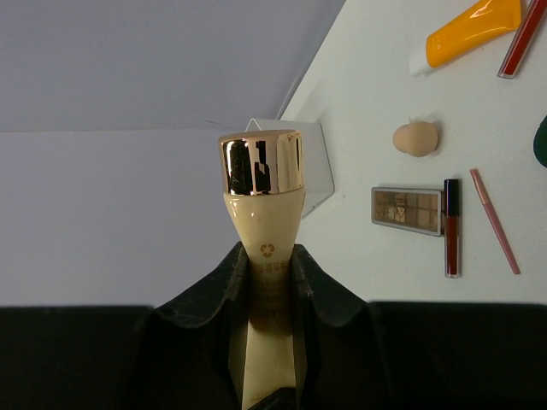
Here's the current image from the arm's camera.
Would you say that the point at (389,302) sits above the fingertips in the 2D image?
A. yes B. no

B. no

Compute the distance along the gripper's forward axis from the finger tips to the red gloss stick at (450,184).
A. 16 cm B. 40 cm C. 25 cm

A. 16 cm

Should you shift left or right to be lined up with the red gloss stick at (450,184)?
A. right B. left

A. right

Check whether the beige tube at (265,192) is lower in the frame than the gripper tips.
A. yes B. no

B. no

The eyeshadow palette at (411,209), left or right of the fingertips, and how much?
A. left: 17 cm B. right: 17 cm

B. right: 17 cm

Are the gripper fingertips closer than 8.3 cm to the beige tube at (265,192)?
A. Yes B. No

A. Yes

